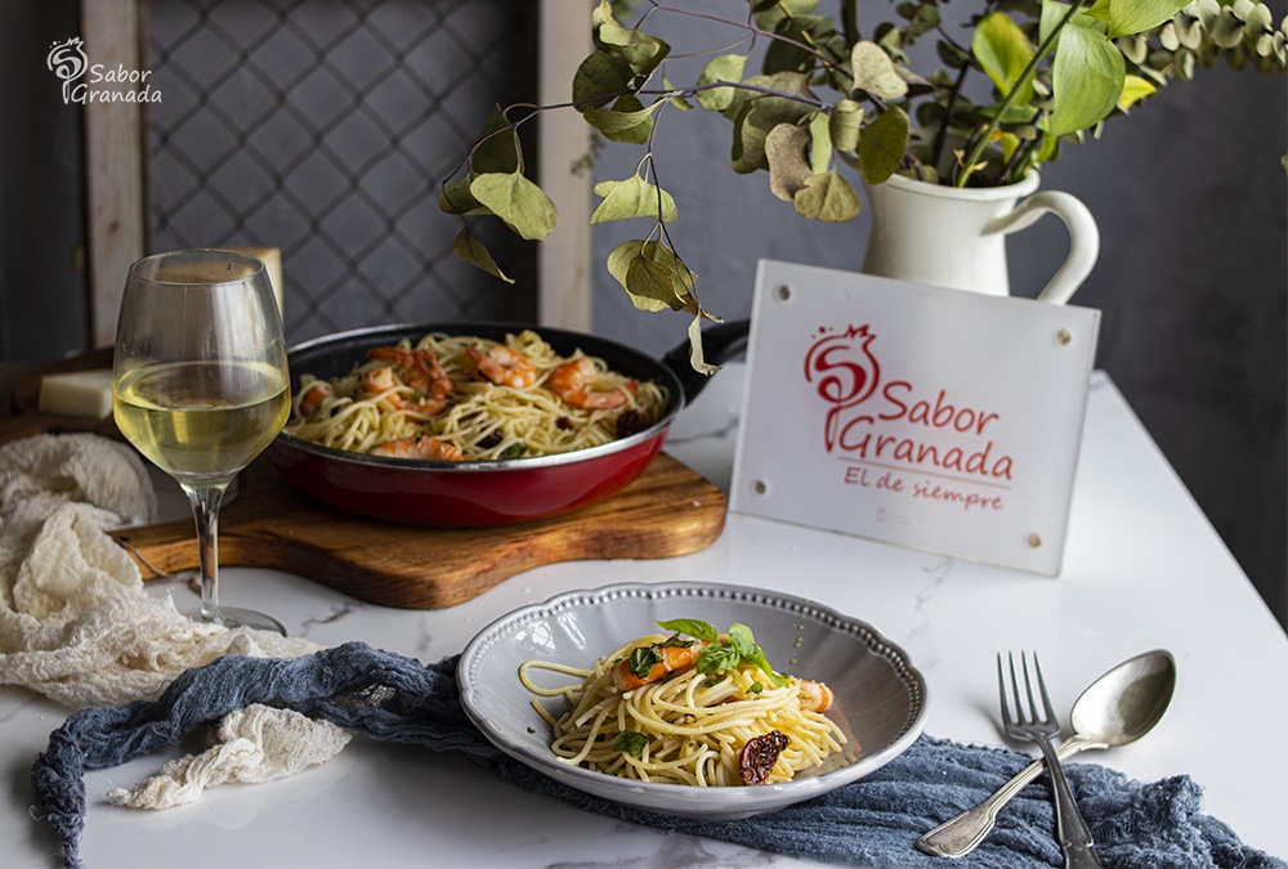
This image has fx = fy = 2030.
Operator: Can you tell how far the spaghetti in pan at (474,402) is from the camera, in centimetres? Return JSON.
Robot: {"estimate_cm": 134.2}
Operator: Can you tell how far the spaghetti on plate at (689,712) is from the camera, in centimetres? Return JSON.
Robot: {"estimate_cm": 102.0}
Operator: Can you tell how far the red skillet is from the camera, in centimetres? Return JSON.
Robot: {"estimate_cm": 123.6}
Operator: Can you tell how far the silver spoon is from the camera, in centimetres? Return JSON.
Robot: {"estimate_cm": 110.8}
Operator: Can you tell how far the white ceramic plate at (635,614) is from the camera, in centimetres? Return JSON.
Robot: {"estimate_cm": 115.4}
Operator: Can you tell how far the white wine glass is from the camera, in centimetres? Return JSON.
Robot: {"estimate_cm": 109.4}
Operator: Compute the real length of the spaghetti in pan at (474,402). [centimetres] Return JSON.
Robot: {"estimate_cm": 25.0}
